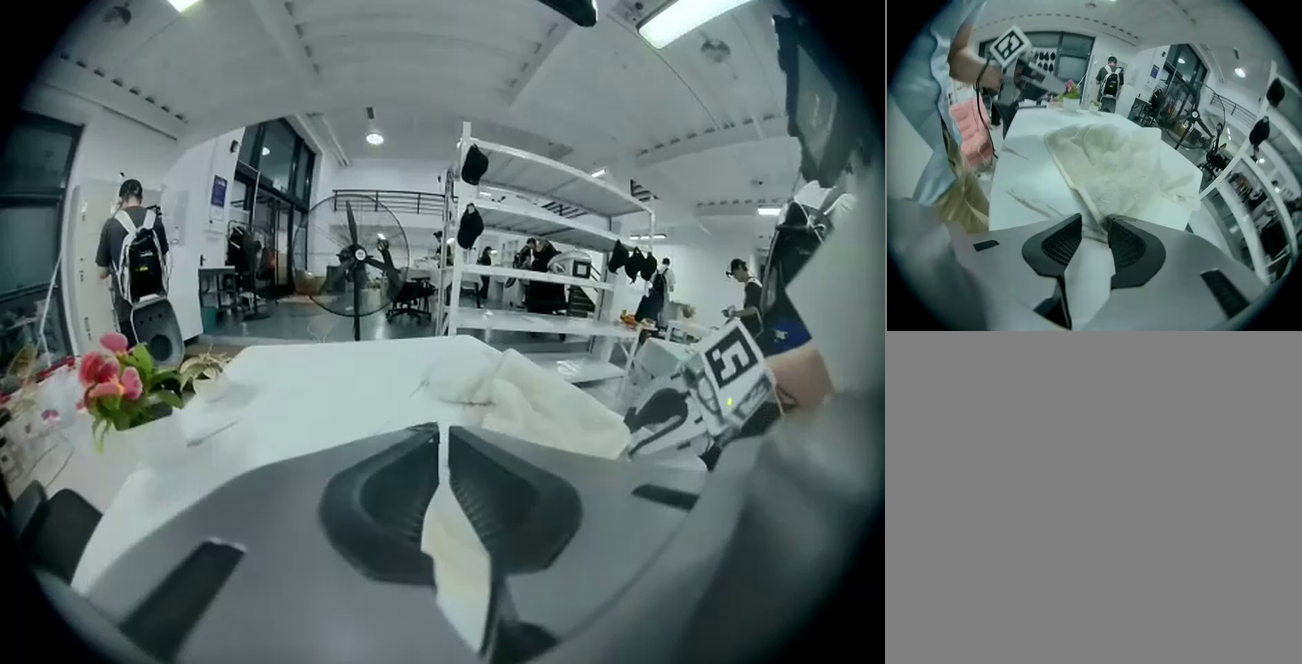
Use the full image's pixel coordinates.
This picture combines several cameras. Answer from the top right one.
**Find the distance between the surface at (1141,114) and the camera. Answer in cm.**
327.1 centimetres

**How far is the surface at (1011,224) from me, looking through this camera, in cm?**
9.5 centimetres

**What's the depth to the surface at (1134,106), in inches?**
111.9 inches

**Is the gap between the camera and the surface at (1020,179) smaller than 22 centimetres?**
Yes

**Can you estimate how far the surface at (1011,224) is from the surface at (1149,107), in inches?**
160.0 inches

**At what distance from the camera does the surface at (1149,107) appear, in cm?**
286.0 centimetres

